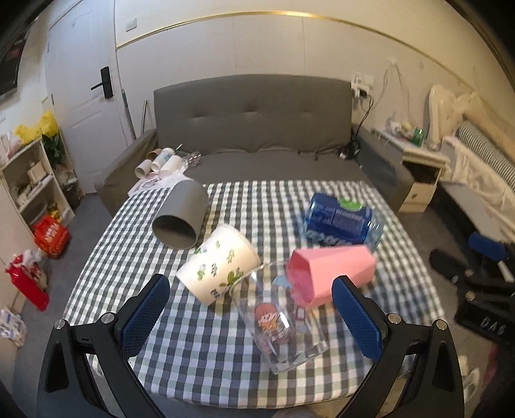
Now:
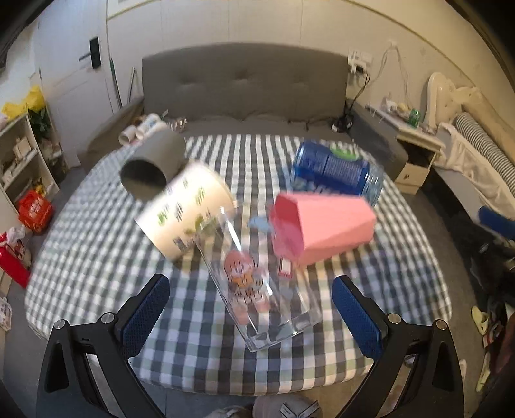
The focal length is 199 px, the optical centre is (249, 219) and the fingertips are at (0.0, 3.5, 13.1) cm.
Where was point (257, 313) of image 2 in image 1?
[278, 345]
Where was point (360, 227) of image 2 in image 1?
[362, 272]
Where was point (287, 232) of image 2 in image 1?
[301, 284]
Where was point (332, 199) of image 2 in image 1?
[337, 253]
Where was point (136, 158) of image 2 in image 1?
[167, 214]
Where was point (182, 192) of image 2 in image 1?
[215, 251]
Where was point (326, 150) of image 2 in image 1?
[334, 203]
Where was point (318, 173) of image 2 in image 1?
[327, 224]
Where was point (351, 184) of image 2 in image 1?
[356, 233]
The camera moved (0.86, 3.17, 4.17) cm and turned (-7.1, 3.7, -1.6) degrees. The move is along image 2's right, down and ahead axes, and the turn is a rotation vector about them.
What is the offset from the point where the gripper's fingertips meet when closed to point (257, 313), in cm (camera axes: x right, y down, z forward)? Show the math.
In image 1: (278, 345)
Lens distortion: too large to triangulate
Depth ≈ 11.2 cm
Right of the camera ≈ 0.5 cm
Down from the camera ≈ 5.7 cm
Offset = (right, down, depth) - fingertips = (0.5, 5.7, 11.2) - (0.0, 3.5, 13.1) = (0.5, 2.2, -1.9) cm
If I closed now, would that point be between the fingertips? maybe
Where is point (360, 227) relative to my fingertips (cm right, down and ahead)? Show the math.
In image 1: (362, 272)
Lens distortion: too large to triangulate
Depth ≈ 16.2 cm
Right of the camera ≈ 10.1 cm
Down from the camera ≈ 0.7 cm
Offset = (right, down, depth) - fingertips = (10.1, 0.7, 16.2) - (0.0, 3.5, 13.1) = (10.1, -2.8, 3.1) cm
If I closed now, would that point be between the fingertips? no
